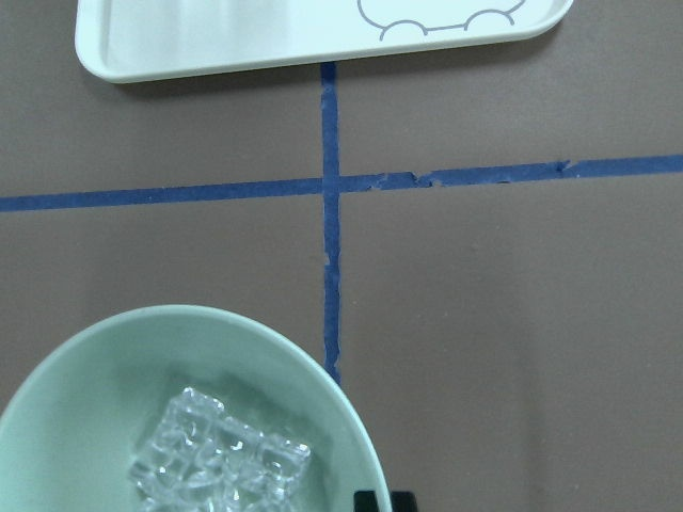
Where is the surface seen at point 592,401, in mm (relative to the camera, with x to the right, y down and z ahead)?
(129, 76, 254)

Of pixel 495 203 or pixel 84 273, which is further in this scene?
pixel 84 273

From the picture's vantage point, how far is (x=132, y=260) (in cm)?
30.5

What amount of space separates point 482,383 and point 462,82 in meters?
0.173

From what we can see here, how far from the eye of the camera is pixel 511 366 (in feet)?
0.862

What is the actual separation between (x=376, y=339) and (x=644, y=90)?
0.206 meters

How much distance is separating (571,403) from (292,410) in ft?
0.488

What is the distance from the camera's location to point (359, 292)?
281mm

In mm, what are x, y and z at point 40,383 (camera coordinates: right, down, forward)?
(-112, 48, 182)

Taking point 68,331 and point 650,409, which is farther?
point 68,331

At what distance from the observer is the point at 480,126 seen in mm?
287

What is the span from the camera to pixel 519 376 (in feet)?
0.857

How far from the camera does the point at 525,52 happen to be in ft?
0.952

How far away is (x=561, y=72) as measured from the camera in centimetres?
28.5

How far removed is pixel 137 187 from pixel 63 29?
0.134 meters

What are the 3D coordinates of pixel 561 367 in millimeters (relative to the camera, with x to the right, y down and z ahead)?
(115, 59, 259)

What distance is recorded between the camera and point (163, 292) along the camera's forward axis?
298mm

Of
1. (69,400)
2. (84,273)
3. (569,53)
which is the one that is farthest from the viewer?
(84,273)

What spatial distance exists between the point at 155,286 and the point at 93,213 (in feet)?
0.215

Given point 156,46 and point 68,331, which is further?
point 156,46

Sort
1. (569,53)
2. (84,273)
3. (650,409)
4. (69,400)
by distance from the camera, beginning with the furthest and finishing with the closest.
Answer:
(84,273) > (569,53) > (650,409) > (69,400)

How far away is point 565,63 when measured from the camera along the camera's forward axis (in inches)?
11.25

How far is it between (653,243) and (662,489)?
124mm
